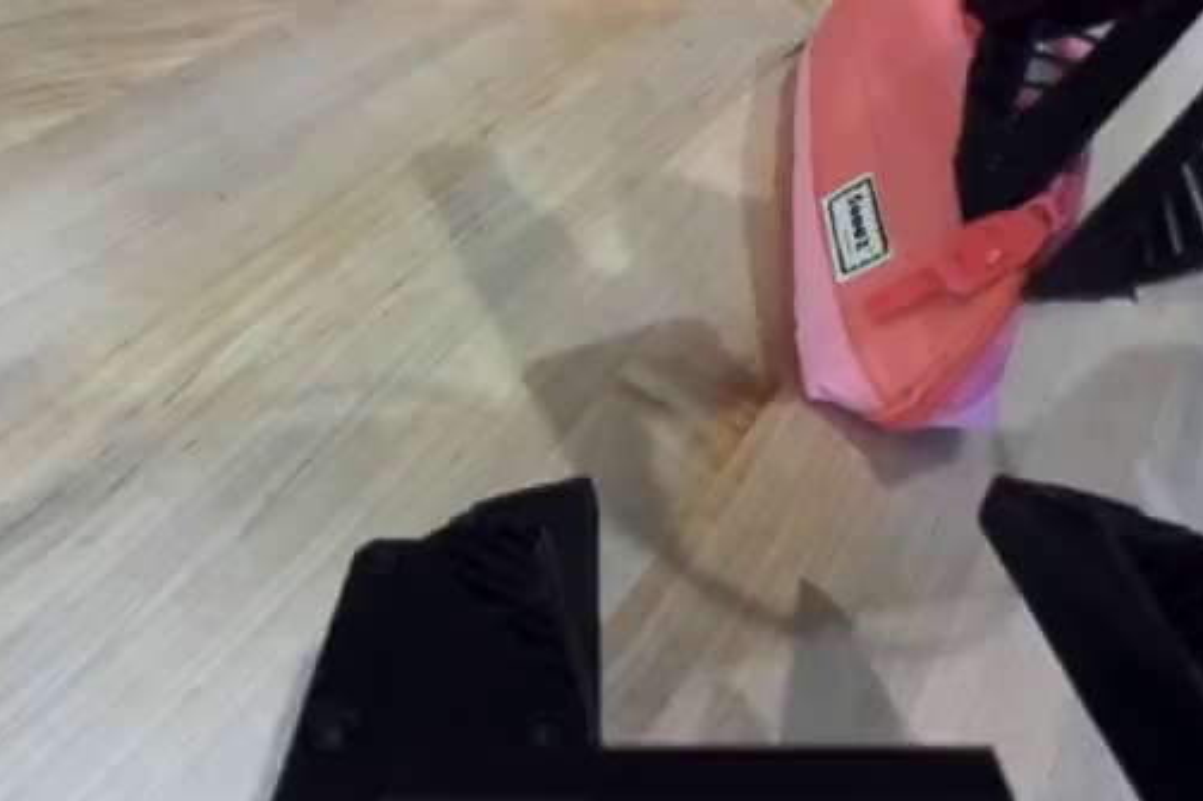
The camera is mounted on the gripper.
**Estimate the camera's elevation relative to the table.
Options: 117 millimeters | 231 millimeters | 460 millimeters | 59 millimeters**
231 millimeters

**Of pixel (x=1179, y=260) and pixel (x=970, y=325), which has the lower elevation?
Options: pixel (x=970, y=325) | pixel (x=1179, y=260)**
pixel (x=970, y=325)

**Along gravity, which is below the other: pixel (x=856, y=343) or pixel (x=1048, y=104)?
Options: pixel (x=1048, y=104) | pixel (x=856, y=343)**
pixel (x=856, y=343)

